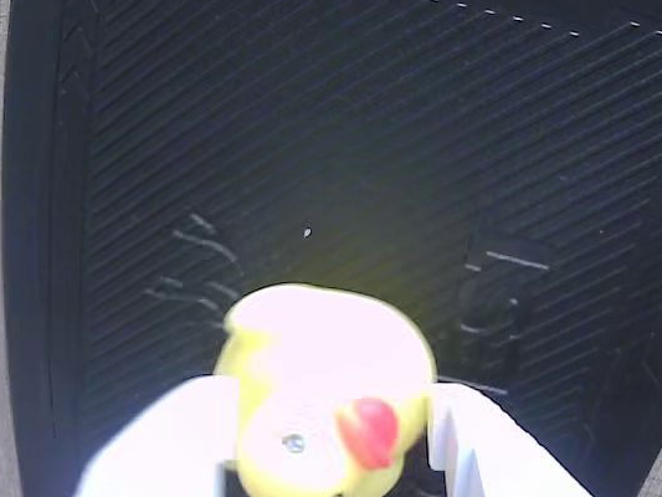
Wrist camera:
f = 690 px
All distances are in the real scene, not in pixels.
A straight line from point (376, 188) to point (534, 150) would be 2.8 centimetres long.
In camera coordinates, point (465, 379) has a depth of 13.1 centimetres.
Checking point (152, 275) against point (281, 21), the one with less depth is point (281, 21).
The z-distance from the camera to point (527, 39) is 10.1 centimetres.
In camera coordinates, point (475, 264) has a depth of 12.0 centimetres.
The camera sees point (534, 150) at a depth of 10.9 centimetres.
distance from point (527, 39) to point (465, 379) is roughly 6.7 centimetres
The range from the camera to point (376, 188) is 11.7 centimetres.
